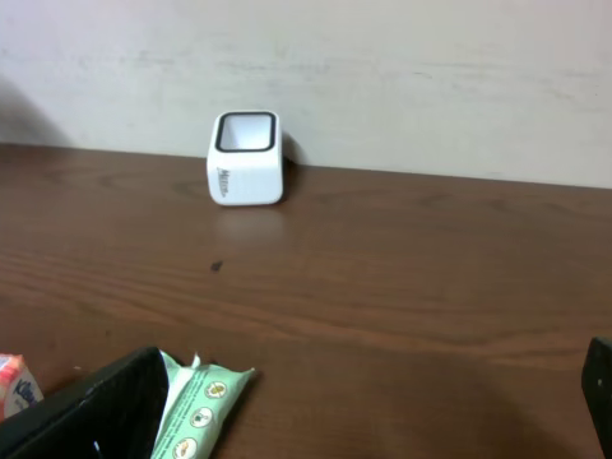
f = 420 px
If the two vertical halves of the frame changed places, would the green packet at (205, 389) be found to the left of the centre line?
No.
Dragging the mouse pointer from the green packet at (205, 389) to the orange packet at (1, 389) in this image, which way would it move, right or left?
Left.
